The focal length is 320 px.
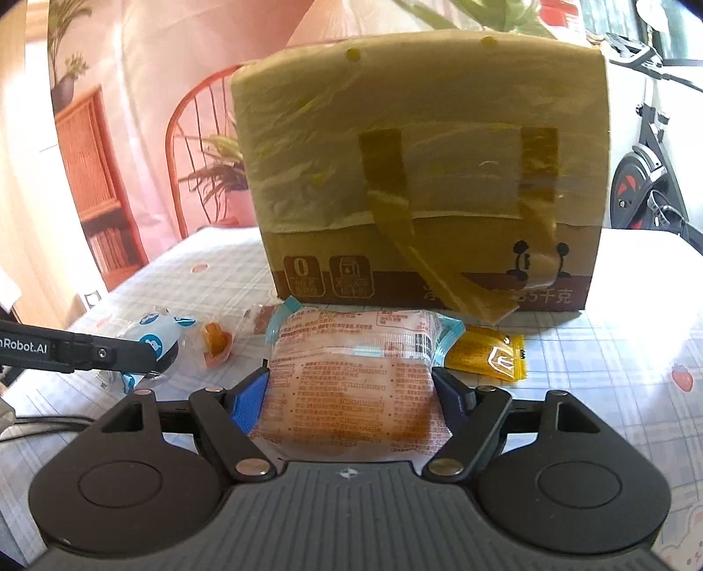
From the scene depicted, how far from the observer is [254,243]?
481 millimetres

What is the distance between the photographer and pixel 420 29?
42.8 cm

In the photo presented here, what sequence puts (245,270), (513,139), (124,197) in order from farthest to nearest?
(124,197)
(245,270)
(513,139)

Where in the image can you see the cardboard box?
[422, 273]

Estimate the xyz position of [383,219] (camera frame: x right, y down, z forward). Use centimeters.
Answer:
(2.6, -5.4, 23.8)

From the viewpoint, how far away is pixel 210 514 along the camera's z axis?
0.139 ft

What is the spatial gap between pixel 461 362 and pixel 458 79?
0.185m

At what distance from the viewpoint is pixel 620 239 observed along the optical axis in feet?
1.102

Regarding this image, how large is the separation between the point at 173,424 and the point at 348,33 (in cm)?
60.8

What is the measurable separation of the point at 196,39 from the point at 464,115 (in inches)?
22.40

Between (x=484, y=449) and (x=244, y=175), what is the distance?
627 mm

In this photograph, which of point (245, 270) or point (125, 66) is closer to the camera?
point (245, 270)

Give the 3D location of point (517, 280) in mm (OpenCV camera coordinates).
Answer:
(133, -10, 235)

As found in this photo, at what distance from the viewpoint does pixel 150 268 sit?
479 mm

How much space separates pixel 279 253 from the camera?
0.947 feet

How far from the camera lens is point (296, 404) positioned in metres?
0.115

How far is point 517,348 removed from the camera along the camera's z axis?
215 mm

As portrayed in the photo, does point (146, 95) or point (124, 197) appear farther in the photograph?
point (124, 197)
